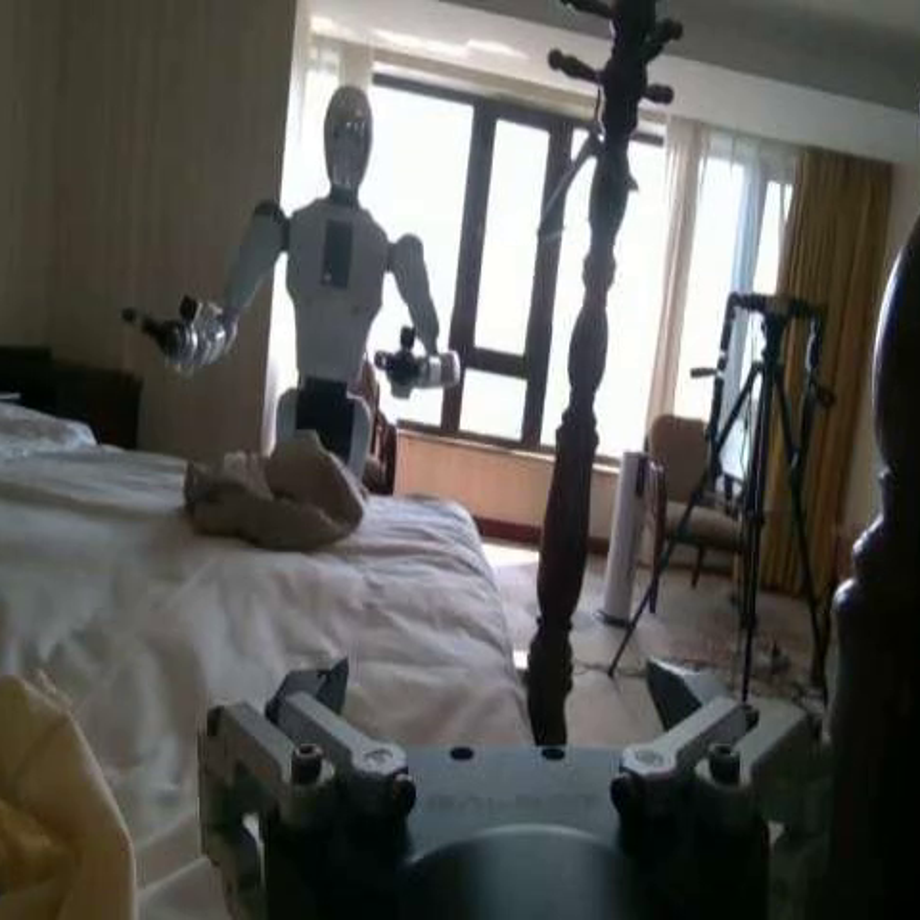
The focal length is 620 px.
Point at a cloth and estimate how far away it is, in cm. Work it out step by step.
Location: (244, 503)
Opposite edges: (194, 523), (352, 477)
Size in the image = sqrt((352 - 194)^2 + (523 - 477)^2) = 165 px
True size ≈ 30.1 cm
Distance from the camera = focal length * true size / size in the image = 620 * 30.1 / 165 = 113.1 cm
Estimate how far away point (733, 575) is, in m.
4.50
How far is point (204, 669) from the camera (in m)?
0.62
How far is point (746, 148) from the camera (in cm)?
443.8
